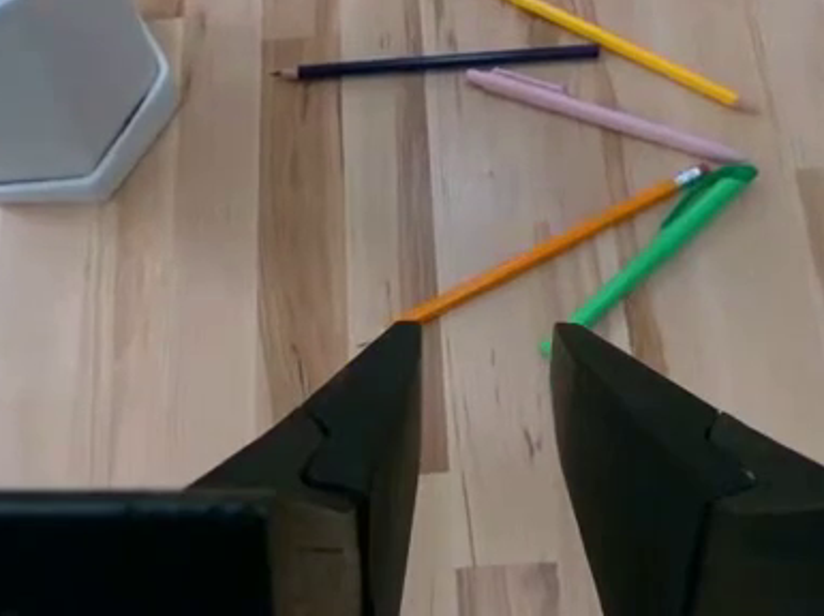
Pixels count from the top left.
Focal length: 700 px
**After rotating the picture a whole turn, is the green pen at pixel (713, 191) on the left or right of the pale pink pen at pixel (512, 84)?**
right

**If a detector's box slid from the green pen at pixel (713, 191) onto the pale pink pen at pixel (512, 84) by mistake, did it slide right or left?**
left

